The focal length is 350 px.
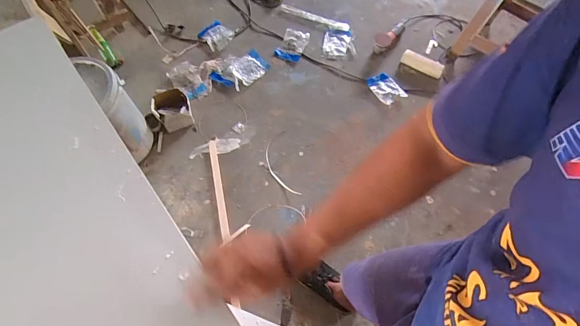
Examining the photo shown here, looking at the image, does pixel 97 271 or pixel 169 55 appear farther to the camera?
pixel 169 55

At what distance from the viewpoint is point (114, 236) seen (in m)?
0.476

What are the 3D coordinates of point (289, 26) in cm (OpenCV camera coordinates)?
(-0.5, -69.9, 176.6)

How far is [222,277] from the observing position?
1.367 ft

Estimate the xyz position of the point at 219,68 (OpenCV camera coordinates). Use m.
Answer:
(-0.344, -0.463, 1.680)

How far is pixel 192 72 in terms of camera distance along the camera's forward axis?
1.668 meters

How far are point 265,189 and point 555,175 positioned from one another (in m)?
1.229

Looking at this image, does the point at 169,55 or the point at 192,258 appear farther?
the point at 169,55

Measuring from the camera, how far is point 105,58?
1.613 metres

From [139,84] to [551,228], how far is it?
1.682 meters

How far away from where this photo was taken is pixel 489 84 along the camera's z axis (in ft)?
0.983

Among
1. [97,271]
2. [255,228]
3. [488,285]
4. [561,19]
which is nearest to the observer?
[561,19]

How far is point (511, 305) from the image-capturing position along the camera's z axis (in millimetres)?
265

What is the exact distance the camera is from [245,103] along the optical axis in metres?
1.602

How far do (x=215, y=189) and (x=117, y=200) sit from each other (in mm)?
911

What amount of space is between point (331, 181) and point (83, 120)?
3.488ft

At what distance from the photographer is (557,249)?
0.659 feet

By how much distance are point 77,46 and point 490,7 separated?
175.0cm

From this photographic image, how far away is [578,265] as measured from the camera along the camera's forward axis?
7.34 inches

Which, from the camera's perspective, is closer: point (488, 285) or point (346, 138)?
point (488, 285)

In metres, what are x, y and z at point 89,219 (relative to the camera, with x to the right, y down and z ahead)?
(-0.286, 0.080, 0.491)

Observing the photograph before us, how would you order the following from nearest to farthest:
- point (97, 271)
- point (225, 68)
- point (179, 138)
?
1. point (97, 271)
2. point (179, 138)
3. point (225, 68)

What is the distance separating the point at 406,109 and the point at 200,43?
1.055 metres
